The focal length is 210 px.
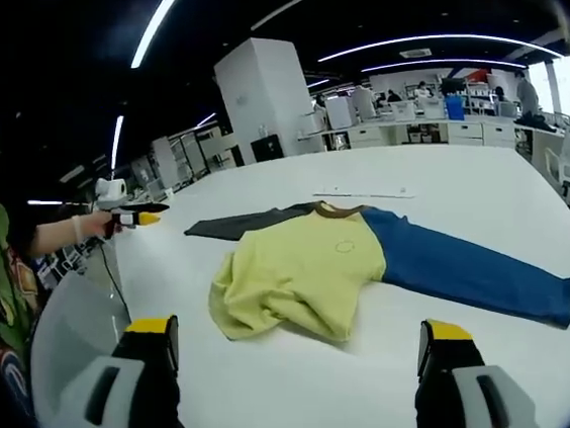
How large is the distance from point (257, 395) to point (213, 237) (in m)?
0.454

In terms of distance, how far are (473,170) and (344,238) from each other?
1.616 ft

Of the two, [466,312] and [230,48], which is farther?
[230,48]

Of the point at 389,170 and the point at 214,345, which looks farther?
the point at 389,170

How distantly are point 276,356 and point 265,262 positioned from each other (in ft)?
0.605

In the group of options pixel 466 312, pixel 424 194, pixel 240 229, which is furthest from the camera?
pixel 240 229

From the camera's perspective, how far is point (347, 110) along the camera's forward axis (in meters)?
2.243

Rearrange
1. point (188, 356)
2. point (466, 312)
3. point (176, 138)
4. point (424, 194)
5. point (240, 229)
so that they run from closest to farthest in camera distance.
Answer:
point (466, 312), point (188, 356), point (424, 194), point (240, 229), point (176, 138)

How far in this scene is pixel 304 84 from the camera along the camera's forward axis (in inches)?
123.34

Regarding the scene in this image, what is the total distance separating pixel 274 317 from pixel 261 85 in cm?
307.7

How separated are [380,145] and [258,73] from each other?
6.342 feet

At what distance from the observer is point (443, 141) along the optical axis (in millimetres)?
3400

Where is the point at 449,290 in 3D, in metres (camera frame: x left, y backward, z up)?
(-0.196, -0.187, -0.092)

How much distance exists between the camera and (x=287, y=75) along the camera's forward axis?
282.9cm

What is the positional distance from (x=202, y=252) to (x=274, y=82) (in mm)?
2951

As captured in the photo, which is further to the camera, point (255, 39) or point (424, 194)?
point (255, 39)

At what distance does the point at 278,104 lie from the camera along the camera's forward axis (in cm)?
275.0

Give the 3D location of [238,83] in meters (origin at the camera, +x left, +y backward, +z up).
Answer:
(0.749, -2.801, 2.020)

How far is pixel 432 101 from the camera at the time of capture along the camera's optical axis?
1.618 metres

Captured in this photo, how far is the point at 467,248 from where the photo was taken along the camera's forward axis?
22.7cm

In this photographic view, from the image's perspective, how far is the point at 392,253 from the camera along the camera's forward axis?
11.24 inches

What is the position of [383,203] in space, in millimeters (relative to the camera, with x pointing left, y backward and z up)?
(-220, -442, 24)

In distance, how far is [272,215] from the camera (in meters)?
0.561
